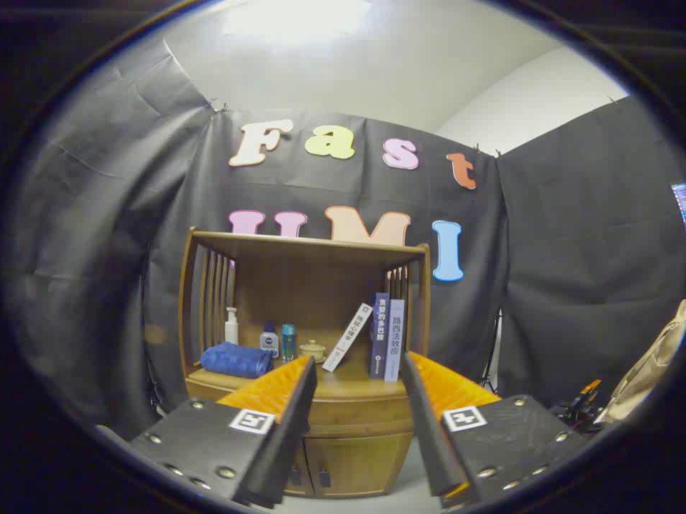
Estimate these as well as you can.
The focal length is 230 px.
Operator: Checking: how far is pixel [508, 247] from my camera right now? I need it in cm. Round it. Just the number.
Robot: 106
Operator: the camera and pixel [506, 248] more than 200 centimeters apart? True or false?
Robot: False.
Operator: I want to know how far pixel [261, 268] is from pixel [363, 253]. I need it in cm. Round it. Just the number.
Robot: 41
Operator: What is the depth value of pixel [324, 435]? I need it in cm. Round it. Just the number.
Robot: 37
